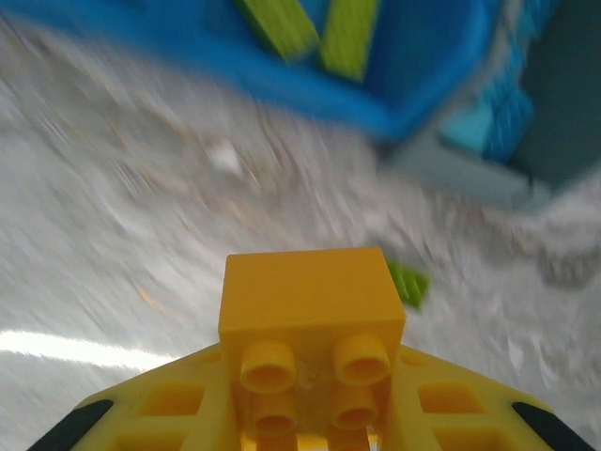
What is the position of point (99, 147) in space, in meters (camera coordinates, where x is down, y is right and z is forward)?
(-0.051, -0.132, 0.234)

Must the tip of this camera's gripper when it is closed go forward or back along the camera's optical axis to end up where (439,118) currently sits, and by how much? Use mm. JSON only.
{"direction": "forward", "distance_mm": 130}

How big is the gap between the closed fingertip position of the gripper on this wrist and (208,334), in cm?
20.0

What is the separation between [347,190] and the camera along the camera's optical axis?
29.9cm

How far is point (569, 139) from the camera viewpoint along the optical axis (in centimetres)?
27.6

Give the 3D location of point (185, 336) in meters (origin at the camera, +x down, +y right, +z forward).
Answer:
(0.081, -0.087, 0.267)

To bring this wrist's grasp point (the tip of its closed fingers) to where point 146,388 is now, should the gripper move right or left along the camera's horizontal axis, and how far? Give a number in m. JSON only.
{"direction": "left", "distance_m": 0.030}

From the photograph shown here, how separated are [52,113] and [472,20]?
0.810ft

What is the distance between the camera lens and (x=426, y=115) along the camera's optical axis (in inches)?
8.93

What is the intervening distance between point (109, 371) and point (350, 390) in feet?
0.791

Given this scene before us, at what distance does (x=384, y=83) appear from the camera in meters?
0.256

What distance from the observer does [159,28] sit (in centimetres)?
18.0

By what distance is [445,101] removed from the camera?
0.706 ft

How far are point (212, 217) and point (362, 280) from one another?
208 mm

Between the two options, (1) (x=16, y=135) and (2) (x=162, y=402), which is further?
(1) (x=16, y=135)

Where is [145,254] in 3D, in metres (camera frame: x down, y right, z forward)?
(0.019, -0.109, 0.251)

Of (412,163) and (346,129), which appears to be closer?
(412,163)

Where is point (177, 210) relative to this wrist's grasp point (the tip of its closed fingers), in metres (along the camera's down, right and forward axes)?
(-0.045, -0.090, 0.162)

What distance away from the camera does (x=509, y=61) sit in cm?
31.4

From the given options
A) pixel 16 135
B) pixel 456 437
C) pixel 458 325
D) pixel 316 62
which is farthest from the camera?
pixel 458 325

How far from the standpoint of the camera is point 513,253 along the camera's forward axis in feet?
1.224

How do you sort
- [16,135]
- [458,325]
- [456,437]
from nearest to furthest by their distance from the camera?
[456,437] → [16,135] → [458,325]

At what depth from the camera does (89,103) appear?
0.229 m

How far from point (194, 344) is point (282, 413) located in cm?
22.2

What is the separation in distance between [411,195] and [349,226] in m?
0.065

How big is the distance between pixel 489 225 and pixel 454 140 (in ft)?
0.380

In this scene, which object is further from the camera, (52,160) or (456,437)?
(52,160)
